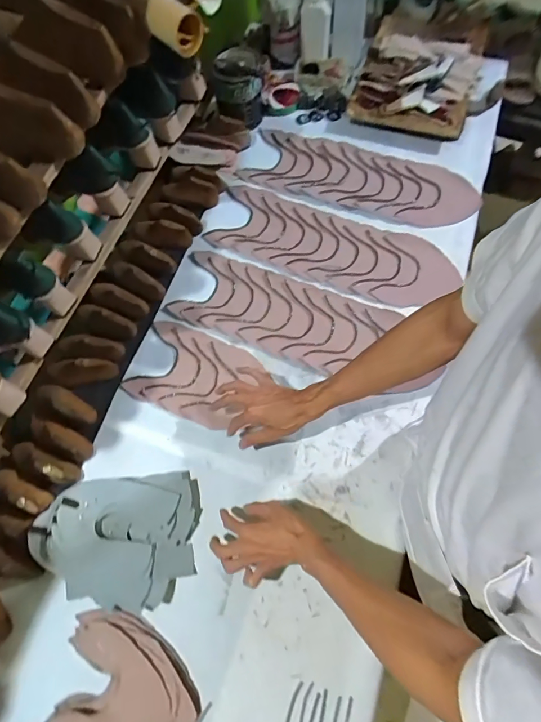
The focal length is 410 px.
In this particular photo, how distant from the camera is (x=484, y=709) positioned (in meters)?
0.27

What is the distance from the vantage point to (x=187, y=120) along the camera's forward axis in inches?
36.24

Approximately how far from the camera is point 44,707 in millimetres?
610

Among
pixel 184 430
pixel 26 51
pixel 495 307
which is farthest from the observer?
pixel 184 430

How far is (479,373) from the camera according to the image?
0.38 m

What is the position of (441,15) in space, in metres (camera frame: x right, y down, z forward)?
(0.522, -1.053, 1.250)

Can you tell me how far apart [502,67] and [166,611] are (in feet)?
4.65

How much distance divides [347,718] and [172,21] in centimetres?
107.1

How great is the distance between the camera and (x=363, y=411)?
74.8 centimetres

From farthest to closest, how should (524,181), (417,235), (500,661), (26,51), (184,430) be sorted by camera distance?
(524,181) > (417,235) > (184,430) > (26,51) > (500,661)

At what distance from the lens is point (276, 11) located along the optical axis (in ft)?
3.15

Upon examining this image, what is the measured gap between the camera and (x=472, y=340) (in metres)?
0.41

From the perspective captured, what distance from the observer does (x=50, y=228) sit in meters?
0.68

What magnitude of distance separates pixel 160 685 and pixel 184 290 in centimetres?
67.8

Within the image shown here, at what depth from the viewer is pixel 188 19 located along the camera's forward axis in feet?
1.88

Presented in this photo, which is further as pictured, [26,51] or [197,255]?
[197,255]

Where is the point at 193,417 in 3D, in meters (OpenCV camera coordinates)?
(-0.144, 0.105, 0.756)

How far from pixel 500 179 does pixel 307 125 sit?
32.15 inches

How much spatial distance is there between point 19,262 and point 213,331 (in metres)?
0.34

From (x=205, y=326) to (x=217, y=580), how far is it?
459 millimetres

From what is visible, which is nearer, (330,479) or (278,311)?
(330,479)

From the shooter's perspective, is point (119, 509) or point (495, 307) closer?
point (495, 307)

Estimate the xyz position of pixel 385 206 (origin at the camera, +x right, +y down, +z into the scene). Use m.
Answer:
(0.252, -0.338, 0.895)
